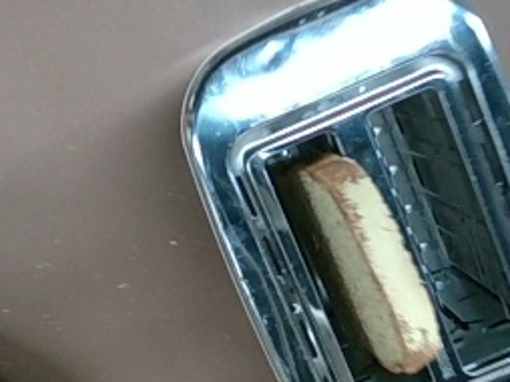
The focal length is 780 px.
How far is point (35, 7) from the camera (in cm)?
53.0
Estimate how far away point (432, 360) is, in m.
0.388
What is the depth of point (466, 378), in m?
0.383
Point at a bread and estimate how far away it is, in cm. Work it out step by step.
Position in the image: (360, 262)
Opposite edges: (319, 160), (415, 372)
Size in pixels = sqrt((415 - 319)**2 + (372 - 160)**2) = 233 px
Physical size ~ 11.0 cm
Depth = focal length * physical size / size in pixels = 780 * 11.0 / 233 = 36.8 cm
